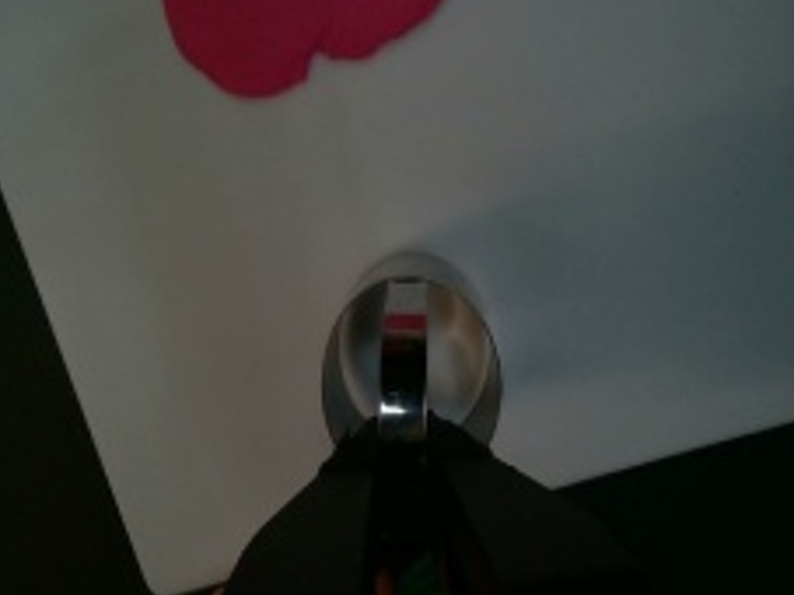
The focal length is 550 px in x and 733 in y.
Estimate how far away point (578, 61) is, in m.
0.172
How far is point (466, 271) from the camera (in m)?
0.191
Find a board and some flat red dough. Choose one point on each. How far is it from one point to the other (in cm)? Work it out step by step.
Board: at (589, 183), depth ≈ 18.0 cm
Flat red dough: at (302, 1), depth ≈ 17.5 cm
Difference across the image ≈ 10.3 cm
Depth difference = 18.0 - 17.5 = 0.5 cm
Total distance = √(difference across the image² + depth difference²) = √(10.3² + 0.5²) = 10.3 cm
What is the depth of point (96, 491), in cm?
22.7
